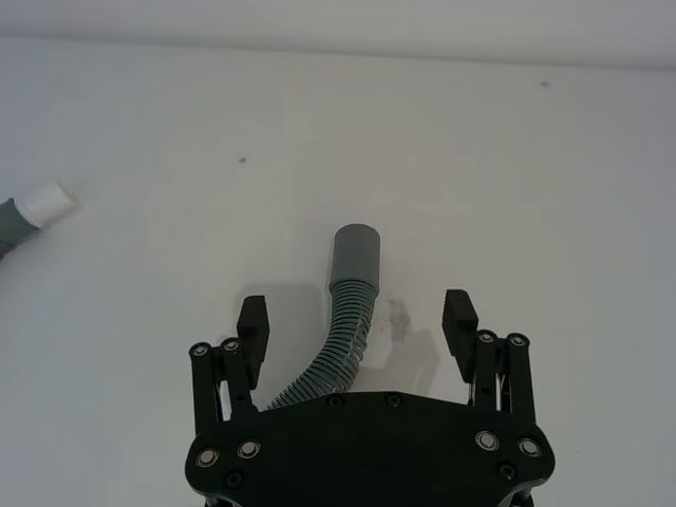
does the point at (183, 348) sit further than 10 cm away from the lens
yes
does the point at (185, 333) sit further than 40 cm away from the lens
no
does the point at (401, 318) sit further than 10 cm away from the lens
yes
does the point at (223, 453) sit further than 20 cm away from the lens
no
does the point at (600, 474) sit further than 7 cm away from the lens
yes
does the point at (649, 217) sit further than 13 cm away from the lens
yes
